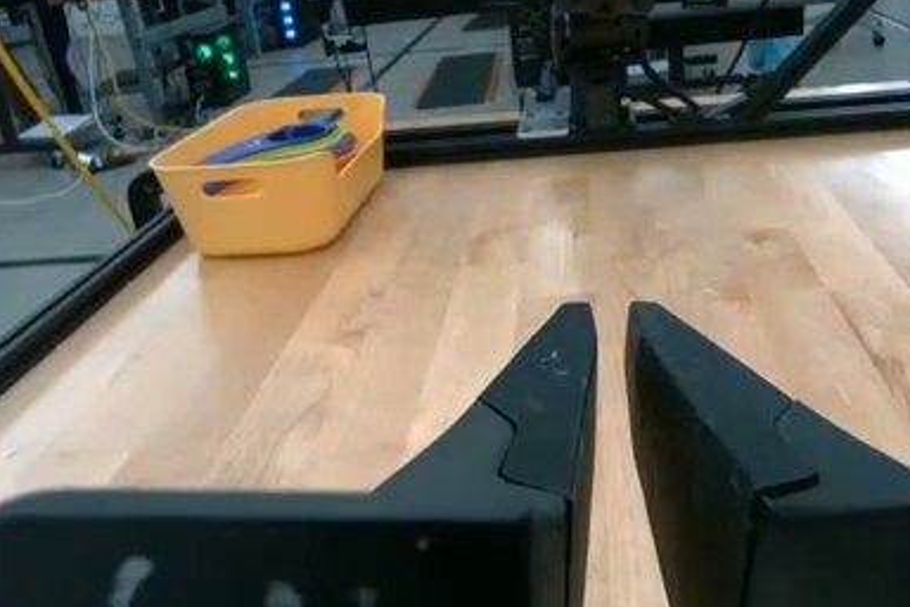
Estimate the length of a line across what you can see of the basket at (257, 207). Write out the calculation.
Real span ≈ 18.8 cm
Opposite edges: (161, 184), (383, 168)
Apparent span = √((383 − 161)² + (184 − 168)²) = 223 px
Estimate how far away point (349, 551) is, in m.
0.035
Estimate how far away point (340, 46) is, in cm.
121.7
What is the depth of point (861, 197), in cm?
58.5
